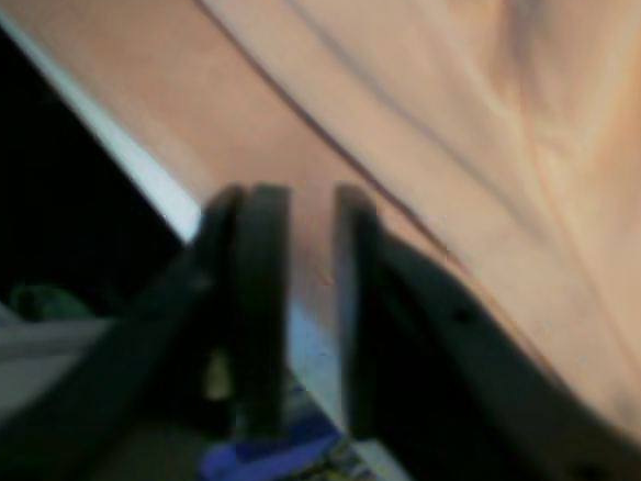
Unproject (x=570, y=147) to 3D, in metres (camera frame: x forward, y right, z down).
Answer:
(0.178, 0.073, -0.027)

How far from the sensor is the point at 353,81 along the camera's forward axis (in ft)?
0.684

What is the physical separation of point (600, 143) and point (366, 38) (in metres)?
0.083

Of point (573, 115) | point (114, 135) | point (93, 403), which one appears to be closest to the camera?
point (93, 403)

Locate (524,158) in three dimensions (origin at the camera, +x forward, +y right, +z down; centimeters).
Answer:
(18.3, 6.1, -2.4)

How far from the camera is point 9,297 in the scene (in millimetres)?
728

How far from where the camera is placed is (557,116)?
0.588 ft

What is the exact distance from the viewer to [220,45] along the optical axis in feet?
0.788

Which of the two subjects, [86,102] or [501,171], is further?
[86,102]

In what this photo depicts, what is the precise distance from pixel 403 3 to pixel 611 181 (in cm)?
8.7

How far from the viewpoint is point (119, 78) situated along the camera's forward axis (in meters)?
0.256

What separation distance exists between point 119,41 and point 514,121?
0.169 meters

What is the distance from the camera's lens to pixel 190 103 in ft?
0.786

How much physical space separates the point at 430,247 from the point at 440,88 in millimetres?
51

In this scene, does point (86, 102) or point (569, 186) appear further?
point (86, 102)

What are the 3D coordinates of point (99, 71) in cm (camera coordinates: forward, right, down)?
(26.1, -9.6, -7.3)

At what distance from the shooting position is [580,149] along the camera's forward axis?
0.579 ft

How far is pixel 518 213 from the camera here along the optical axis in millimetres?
183

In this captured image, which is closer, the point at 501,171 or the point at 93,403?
the point at 93,403

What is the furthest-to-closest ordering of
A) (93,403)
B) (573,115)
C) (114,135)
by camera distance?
1. (114,135)
2. (573,115)
3. (93,403)

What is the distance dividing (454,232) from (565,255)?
33 millimetres

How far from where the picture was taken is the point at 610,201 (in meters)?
0.173

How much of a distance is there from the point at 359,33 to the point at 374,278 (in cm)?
13.6
